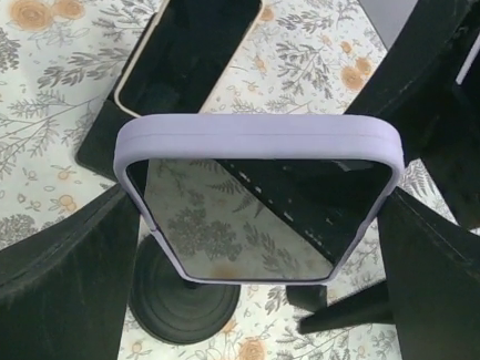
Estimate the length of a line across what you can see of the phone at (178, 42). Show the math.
Physical span: about 7.4 cm
Opposite edges: (149, 25), (224, 70)
Apparent span = sqrt((224 - 149)^2 + (70 - 25)^2) = 87 px
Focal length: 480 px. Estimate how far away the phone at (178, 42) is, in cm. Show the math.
Depth = focal length * physical span / apparent span = 480 * 7.4 / 87 = 40.8 cm
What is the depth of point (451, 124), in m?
0.18
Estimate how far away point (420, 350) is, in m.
0.11
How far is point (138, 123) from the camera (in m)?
0.12
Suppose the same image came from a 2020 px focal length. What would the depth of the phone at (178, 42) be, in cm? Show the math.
Depth = focal length * physical span / apparent span = 2020 * 7.4 / 87 = 171.8 cm
